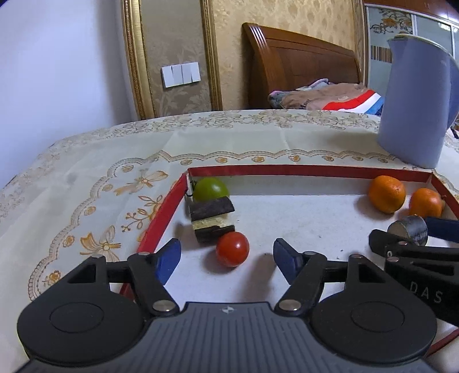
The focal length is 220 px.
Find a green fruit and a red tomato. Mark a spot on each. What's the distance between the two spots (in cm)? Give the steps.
Green fruit: pixel (211, 188), depth ≈ 19.8 cm
Red tomato: pixel (232, 249), depth ≈ 14.9 cm
Difference in the image plane ≈ 4.8 cm
Depth difference = 19.8 - 14.9 = 4.9 cm
Straight-line distance = √(difference in the image plane² + depth difference²) = √(4.8² + 4.9²) = 6.9 cm
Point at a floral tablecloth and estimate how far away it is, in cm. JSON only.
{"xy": [86, 178], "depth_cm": 30.7}
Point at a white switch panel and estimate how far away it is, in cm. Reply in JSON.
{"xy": [181, 75], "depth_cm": 79.6}
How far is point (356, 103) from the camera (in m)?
1.046
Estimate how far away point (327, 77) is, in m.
1.426
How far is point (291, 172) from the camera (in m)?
0.216
